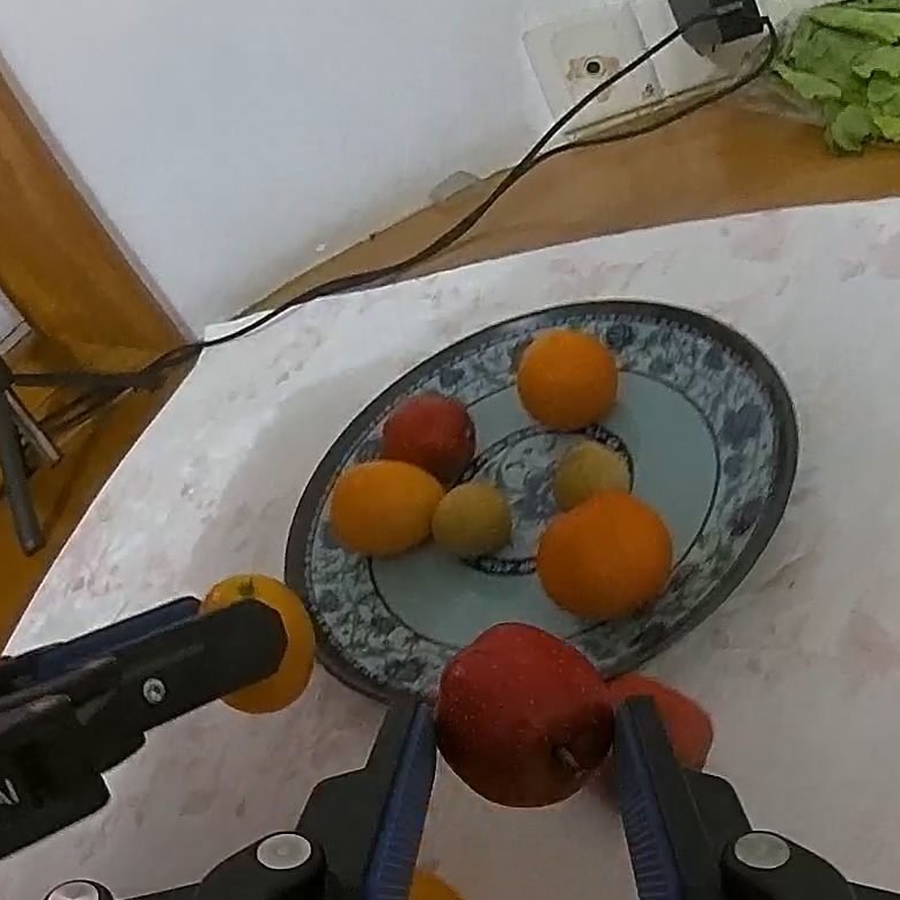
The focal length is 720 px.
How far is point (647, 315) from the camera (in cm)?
26.0
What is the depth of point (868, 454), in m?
0.203
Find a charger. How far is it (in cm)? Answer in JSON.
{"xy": [715, 15], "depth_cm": 37.6}
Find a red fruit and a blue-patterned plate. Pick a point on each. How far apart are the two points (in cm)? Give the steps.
Red fruit: pixel (523, 709), depth ≈ 11.4 cm
Blue-patterned plate: pixel (702, 422), depth ≈ 23.0 cm
Gap across the image ≈ 8.8 cm
Depth gap = 23.0 - 11.4 = 11.6 cm
Straight-line distance = √(gap across the image² + depth gap²) = √(8.8² + 11.6²) = 14.6 cm
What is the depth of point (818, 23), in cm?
34.3
